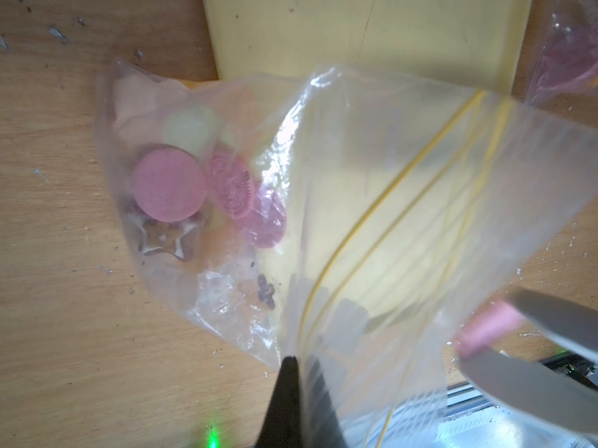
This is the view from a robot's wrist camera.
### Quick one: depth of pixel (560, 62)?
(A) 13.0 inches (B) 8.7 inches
(B) 8.7 inches

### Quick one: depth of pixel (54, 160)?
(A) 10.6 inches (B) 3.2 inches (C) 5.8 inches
(C) 5.8 inches

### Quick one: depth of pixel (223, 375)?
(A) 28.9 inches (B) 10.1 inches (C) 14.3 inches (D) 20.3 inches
(B) 10.1 inches

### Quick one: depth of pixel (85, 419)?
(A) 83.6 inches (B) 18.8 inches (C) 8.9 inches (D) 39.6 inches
(C) 8.9 inches

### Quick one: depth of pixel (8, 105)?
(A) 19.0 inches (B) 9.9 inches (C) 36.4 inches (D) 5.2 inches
(D) 5.2 inches

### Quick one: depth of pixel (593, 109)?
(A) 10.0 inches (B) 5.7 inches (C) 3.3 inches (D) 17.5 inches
(A) 10.0 inches

